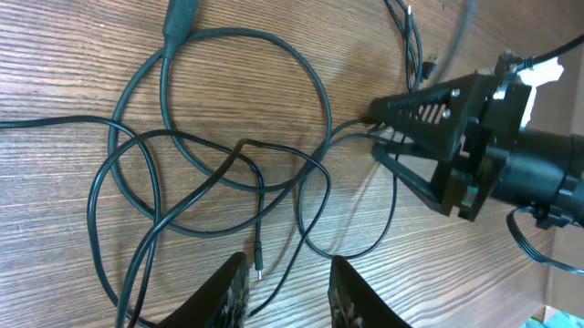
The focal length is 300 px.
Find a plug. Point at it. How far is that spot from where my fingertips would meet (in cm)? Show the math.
Where the fingertips would meet: at (289, 269), depth ~ 9.5 cm
Plug: at (181, 25), depth ~ 16.7 cm
Forward = object depth - fingertip depth = 16.7 - 9.5 = 7.2 cm
Right of the fingertips ~ -6.2 cm
Down from the fingertips ~ -11.3 cm
Total distance = sqrt(forward**2 + right**2 + down**2) = sqrt(7.2**2 + (-6.2)**2 + (-11.3)**2) = 14.8 cm
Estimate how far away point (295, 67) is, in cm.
23.4
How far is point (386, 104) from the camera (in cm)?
23.7
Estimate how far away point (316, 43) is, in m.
0.243
